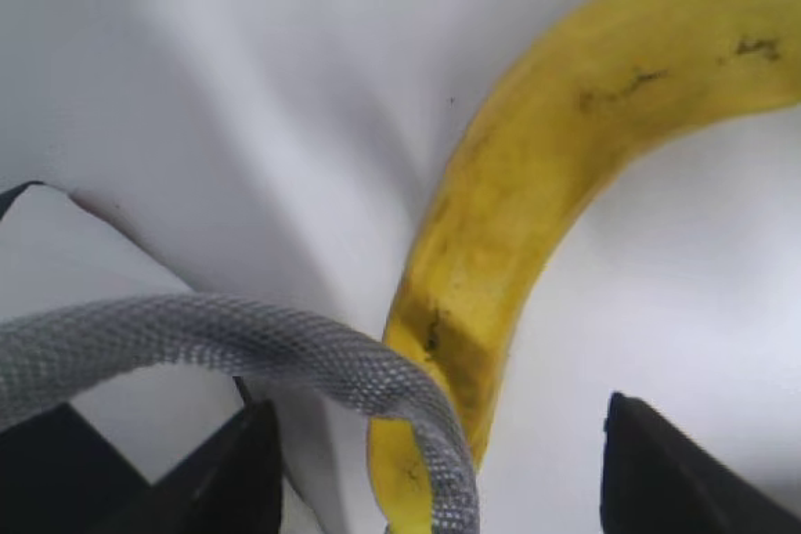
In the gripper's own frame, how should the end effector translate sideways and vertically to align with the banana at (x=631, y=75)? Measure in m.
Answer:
0.039 m right, then 0.059 m up.
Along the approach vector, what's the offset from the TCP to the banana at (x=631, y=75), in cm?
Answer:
4.1 cm.
